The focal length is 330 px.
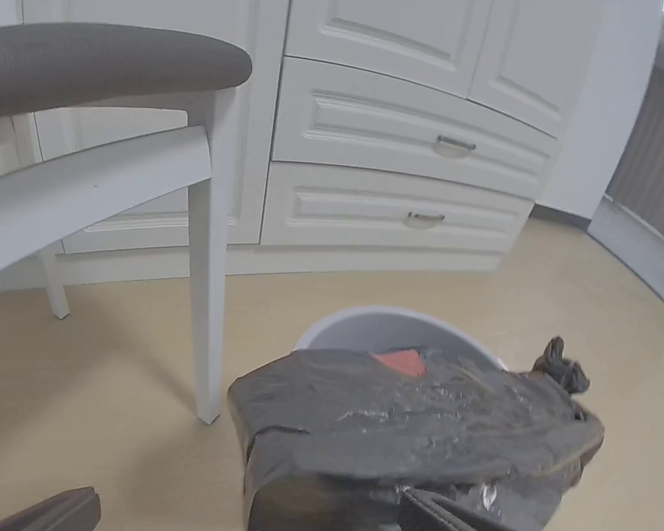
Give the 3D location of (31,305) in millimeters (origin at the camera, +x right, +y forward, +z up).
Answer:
(-585, 481, -54)

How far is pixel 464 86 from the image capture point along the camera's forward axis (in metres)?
0.667

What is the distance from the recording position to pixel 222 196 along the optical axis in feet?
0.837

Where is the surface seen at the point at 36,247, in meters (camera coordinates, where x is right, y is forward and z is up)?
(-0.133, 0.115, 0.015)

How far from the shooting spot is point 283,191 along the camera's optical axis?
648mm

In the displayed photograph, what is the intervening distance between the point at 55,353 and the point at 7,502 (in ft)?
0.865

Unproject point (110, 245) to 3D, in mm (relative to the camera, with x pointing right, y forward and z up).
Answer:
(-420, 552, 54)

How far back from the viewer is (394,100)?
0.627 meters

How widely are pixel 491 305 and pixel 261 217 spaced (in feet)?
2.153

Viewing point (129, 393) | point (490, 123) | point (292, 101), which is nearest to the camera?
point (129, 393)

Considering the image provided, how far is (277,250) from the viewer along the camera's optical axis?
2.383 ft

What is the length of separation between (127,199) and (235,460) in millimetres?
363

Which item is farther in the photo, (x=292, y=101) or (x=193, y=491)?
(x=292, y=101)

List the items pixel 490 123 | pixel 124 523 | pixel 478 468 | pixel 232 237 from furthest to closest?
1. pixel 490 123
2. pixel 232 237
3. pixel 124 523
4. pixel 478 468

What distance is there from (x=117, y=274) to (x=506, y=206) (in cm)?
99.2

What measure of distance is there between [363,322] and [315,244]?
446mm

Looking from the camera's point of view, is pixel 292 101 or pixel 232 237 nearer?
pixel 292 101

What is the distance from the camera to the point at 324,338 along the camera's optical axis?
0.290 m

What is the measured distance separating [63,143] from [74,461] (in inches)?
19.60

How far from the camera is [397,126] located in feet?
2.173

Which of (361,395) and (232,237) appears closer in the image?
(361,395)

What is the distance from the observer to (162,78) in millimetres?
138

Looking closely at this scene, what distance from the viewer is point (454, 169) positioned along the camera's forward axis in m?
0.772
